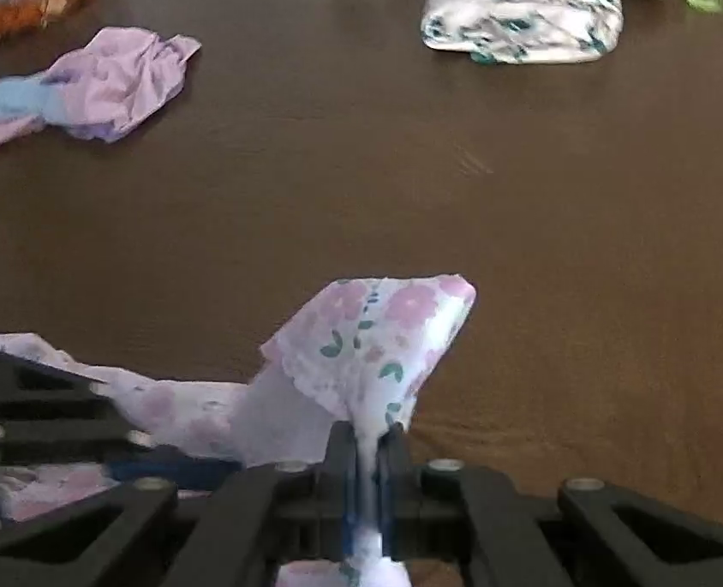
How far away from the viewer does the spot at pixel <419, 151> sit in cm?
41.7 cm
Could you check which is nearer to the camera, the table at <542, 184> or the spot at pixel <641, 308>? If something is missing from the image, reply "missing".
the spot at pixel <641, 308>
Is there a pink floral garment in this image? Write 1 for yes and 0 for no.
1
